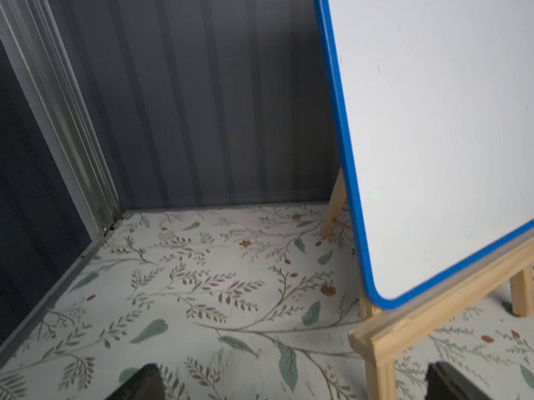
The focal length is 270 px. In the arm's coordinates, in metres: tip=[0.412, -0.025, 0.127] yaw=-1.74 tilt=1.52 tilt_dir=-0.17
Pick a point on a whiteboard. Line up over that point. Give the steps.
Whiteboard: at (442, 127)
Spot straight below the gripper: below the image
Gap right in the image: about 0.101 m
Gap up in the image: about 0.126 m
Image right, in the arm's axes = (cos(yaw), sin(yaw)) = (cos(-1.74), sin(-1.74)) = (-0.168, -0.986)
Image up, in the arm's axes = (-sin(yaw), cos(yaw)) = (0.986, -0.168)
Move = gap right * image right + gap up * image up = 0.101 * (-0.168, -0.986) + 0.126 * (0.986, -0.168) = (0.107, -0.121) m
New position = tip + move = (0.412, -0.025) + (0.107, -0.121) = (0.519, -0.146) m
Distance to move = sqrt(0.107^2 + (-0.121)^2) = 0.162 m
Lined up already (within 0.02 m)? 0.162 >= 0.02, so no
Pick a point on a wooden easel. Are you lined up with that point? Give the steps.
Wooden easel: at (381, 383)
Spot straight below the gripper: below the image
Gap right in the image: about 0.052 m
Gap up in the image: about 0.043 m
Image right, in the arm's axes = (cos(yaw), sin(yaw)) = (cos(-1.74), sin(-1.74)) = (-0.168, -0.986)
Image up, in the arm's axes = (-sin(yaw), cos(yaw)) = (0.986, -0.168)
Move = gap right * image right + gap up * image up = 0.052 * (-0.168, -0.986) + 0.043 * (0.986, -0.168) = (0.034, -0.058) m
New position = tip + move = (0.412, -0.025) + (0.034, -0.058) = (0.446, -0.083) m
Distance to move = sqrt(0.034^2 + (-0.058)^2) = 0.067 m
Lined up (within 0.02 m)? 0.067 >= 0.02, so no
